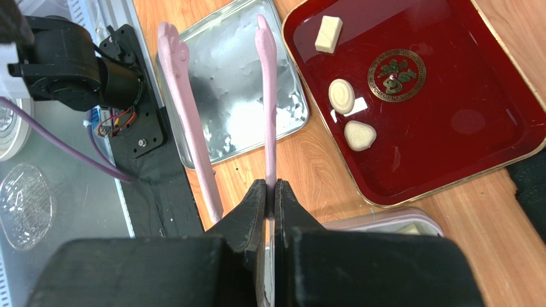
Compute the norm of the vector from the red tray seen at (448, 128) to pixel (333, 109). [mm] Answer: 113
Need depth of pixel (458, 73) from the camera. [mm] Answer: 262
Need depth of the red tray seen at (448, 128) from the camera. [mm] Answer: 264
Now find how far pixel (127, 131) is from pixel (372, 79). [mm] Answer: 347
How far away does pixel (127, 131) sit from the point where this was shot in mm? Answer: 411
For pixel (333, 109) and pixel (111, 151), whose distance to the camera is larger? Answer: pixel (111, 151)
